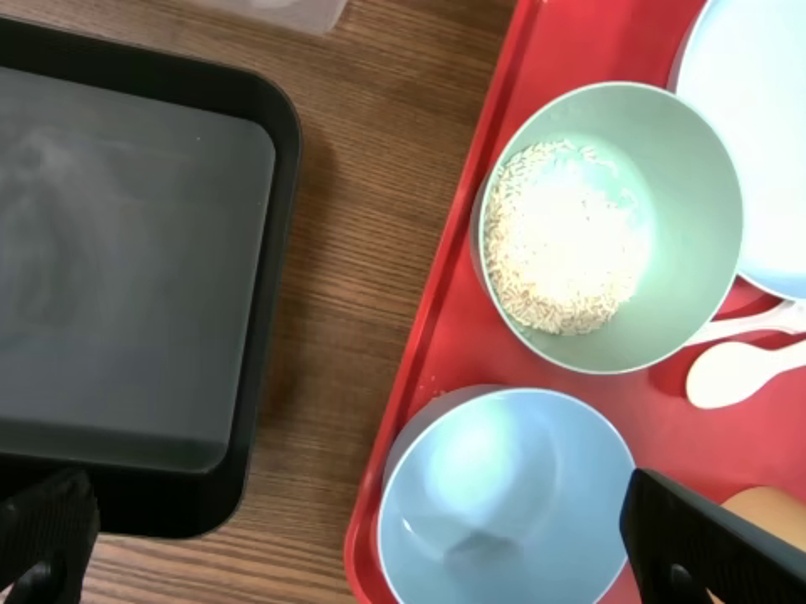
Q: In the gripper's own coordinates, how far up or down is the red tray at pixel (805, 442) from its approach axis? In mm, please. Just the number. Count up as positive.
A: -136
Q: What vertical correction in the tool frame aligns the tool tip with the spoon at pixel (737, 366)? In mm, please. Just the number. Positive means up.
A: -83
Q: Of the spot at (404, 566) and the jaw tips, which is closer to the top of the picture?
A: the jaw tips
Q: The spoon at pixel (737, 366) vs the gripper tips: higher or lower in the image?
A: higher
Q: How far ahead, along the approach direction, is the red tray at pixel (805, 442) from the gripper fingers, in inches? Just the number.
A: 6.8
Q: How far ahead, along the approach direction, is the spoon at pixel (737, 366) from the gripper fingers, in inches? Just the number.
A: 6.7
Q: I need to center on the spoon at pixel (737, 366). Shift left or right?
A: right
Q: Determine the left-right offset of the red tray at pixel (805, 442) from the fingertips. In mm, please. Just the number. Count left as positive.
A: -254
